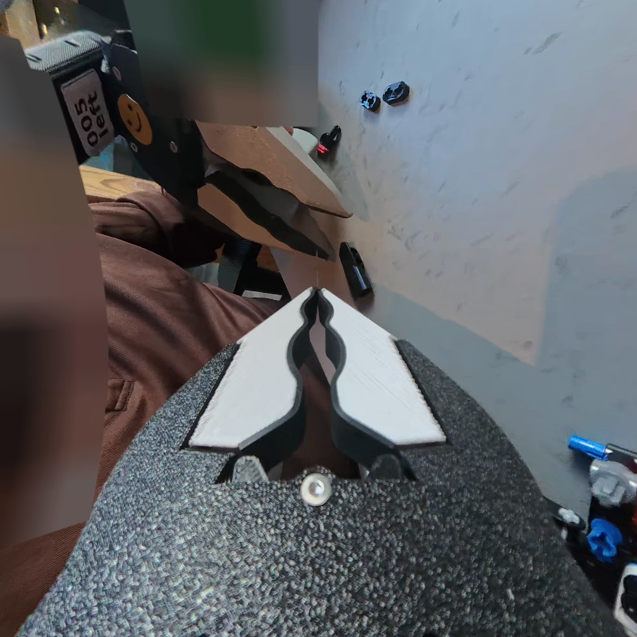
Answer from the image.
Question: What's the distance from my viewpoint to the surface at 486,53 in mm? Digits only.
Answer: 110

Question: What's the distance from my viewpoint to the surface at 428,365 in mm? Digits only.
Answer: 87

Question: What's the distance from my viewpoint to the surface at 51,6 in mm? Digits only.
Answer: 3900

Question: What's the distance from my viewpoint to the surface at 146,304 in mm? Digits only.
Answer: 262

